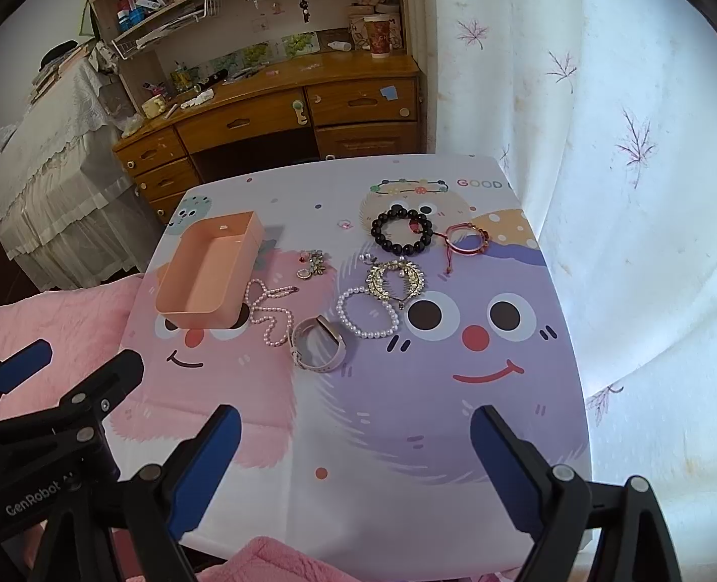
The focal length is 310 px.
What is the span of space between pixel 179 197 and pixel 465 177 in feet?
3.78

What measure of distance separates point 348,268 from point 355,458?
23.9 cm

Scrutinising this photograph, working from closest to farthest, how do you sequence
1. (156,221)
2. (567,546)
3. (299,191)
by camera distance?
(567,546)
(299,191)
(156,221)

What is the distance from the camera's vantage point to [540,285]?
36.1cm

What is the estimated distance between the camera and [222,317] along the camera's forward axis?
36.0 cm

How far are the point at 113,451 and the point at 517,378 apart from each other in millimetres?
547

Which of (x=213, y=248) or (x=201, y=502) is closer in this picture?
(x=201, y=502)

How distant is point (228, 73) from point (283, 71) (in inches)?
17.21

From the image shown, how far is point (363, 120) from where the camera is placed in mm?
878

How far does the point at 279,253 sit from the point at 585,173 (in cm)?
41.1

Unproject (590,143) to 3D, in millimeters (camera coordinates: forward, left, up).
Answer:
(216, -227, 153)

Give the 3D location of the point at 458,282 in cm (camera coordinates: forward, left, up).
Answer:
(37.8, -12.6, 1.2)

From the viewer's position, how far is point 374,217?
18.11 inches

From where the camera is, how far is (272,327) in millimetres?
372

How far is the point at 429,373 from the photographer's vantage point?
1.042 ft

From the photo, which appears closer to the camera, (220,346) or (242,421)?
(242,421)

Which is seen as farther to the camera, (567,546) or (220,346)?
(220,346)

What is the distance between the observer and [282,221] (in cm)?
48.2

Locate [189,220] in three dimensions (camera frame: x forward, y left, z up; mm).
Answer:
(533, 329, 145)

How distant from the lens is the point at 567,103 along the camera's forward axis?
0.25m

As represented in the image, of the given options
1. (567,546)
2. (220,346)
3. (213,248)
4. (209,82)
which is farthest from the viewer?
(209,82)

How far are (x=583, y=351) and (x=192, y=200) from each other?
727mm

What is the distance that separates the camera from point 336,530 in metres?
0.23
